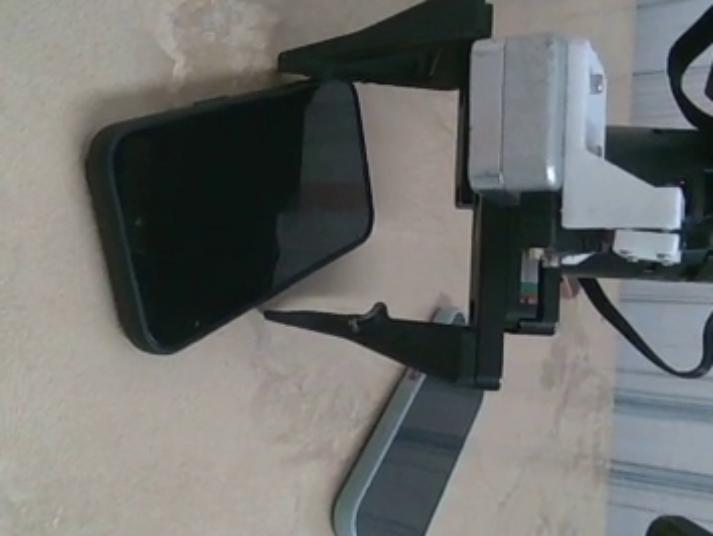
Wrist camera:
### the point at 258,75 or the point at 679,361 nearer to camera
The point at 258,75 is closer.

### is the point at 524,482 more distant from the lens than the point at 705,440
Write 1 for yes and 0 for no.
0

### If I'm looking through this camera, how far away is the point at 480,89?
Looks like 8.5 inches.

